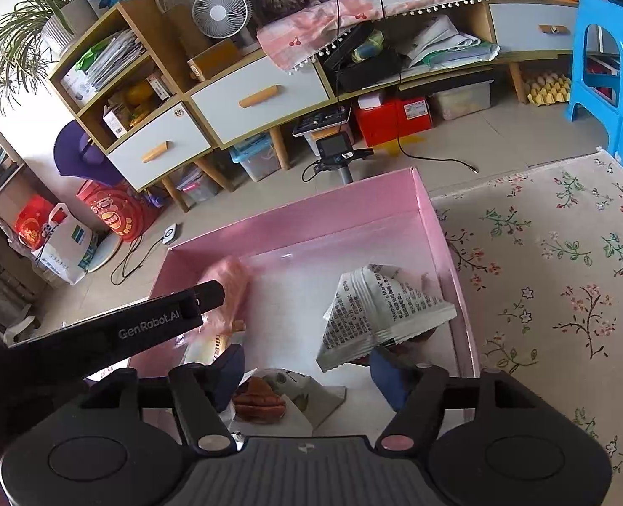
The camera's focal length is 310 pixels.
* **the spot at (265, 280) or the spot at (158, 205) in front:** The spot at (265, 280).
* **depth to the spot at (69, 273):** 1.274 meters.
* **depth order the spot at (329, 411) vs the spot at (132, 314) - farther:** The spot at (329, 411).
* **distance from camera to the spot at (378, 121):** 0.871 meters.
